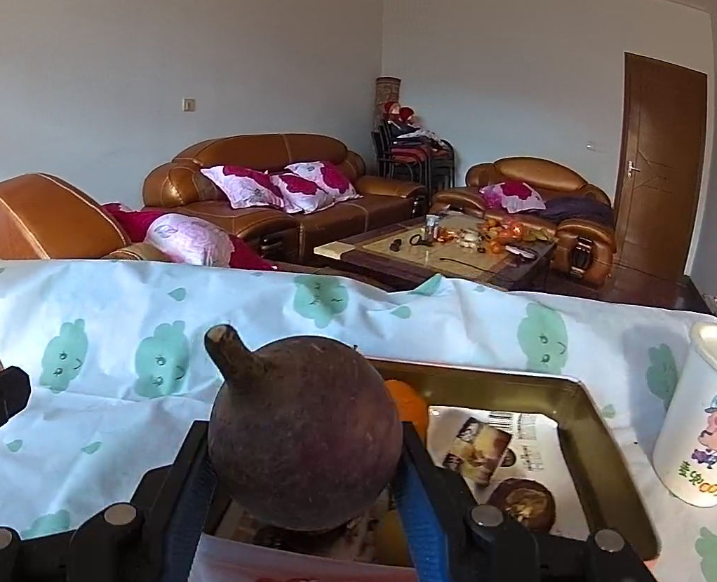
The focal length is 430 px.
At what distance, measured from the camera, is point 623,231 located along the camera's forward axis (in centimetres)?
366.5

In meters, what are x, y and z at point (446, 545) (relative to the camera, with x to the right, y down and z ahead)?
(0.017, 0.045, 0.066)

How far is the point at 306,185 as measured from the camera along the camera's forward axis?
2.786 metres

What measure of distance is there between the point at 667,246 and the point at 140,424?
181.56 inches

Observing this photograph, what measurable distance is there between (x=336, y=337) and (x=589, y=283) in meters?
3.239

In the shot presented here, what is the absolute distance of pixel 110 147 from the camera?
2.185 metres

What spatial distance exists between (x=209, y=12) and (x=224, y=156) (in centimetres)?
113.7

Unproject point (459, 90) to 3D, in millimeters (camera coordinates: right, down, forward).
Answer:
(1099, -2091, 4083)

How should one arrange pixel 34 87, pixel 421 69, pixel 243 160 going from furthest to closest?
1. pixel 421 69
2. pixel 243 160
3. pixel 34 87

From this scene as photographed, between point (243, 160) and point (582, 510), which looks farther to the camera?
point (243, 160)

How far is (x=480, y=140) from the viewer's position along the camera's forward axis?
413.2cm

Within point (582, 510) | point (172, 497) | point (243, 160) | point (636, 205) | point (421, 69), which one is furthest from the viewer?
point (421, 69)

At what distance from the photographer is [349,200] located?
122.31 inches

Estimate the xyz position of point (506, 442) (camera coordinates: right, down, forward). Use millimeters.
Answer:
(82, 80, 214)

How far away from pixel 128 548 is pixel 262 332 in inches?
9.61

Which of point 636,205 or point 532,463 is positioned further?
point 636,205

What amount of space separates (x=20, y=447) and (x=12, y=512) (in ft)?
0.193

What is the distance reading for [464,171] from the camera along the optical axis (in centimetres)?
431.1

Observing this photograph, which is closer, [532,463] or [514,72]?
[532,463]

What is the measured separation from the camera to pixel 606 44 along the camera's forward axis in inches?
125.83

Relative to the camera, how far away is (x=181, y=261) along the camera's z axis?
49.77 inches

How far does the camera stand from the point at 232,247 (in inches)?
57.75

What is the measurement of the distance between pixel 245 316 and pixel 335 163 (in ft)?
11.163
